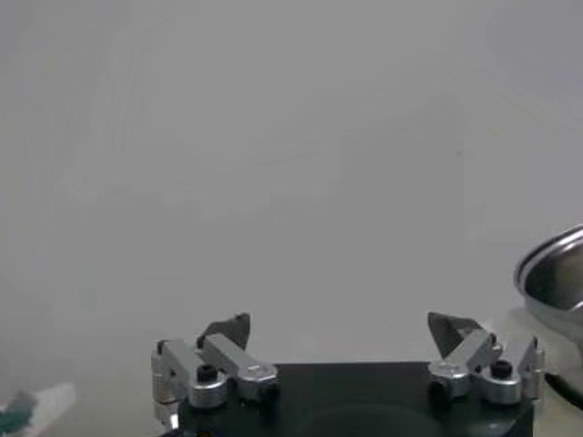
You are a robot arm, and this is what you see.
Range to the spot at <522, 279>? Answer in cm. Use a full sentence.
The spot at <522, 279> is at a depth of 35.9 centimeters.
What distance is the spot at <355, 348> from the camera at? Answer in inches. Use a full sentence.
The distance between the lens and the spot at <355, 348> is 25.0 inches.
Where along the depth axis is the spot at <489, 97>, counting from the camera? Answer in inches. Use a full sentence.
Relative to the camera, the spot at <489, 97> sits at a depth of 23.1 inches.
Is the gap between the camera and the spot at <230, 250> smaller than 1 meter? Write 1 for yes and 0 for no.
1
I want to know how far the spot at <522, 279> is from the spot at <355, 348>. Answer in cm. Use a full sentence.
The 3D distance between the spot at <522, 279> and the spot at <355, 348> comes to 32.4 centimeters.
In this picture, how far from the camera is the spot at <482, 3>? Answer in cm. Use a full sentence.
The spot at <482, 3> sits 57.2 centimeters from the camera.
